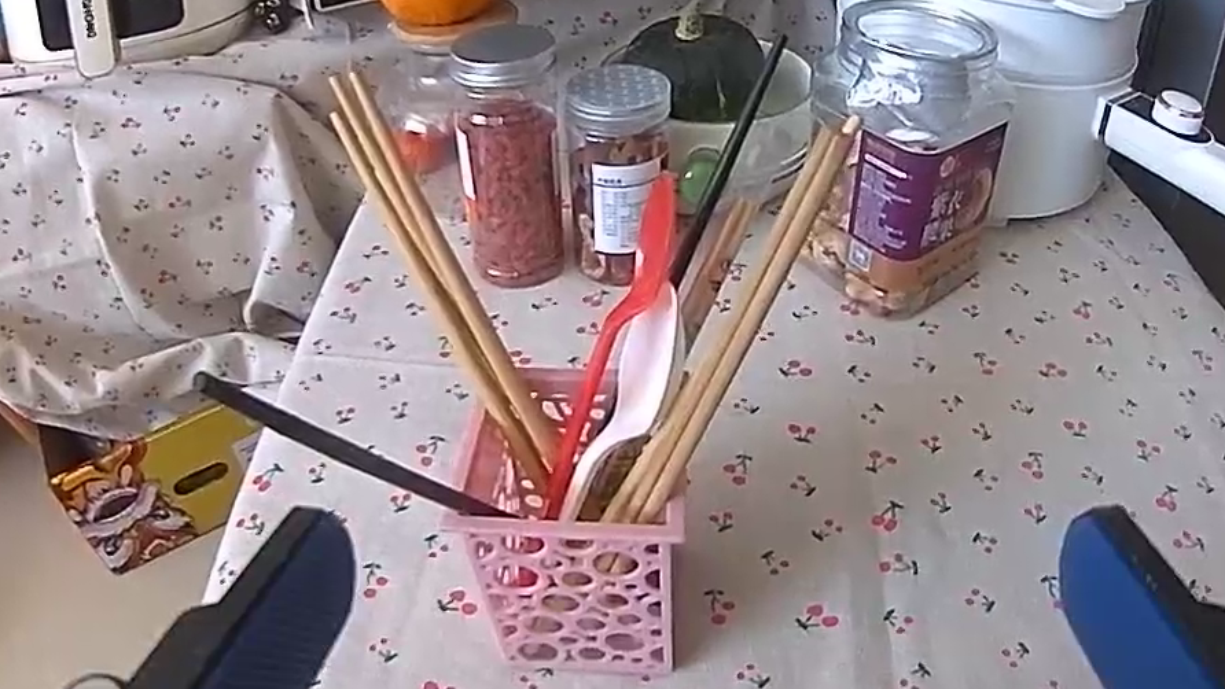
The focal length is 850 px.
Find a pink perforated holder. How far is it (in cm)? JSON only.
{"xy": [569, 594], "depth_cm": 27.4}
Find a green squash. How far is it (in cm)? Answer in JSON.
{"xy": [713, 62], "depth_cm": 53.3}
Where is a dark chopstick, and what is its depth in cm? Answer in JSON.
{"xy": [690, 254], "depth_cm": 28.3}
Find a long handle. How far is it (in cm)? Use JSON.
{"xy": [95, 44], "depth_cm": 47.4}
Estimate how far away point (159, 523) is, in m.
0.64
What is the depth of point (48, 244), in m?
0.52
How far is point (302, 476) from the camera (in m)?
0.38
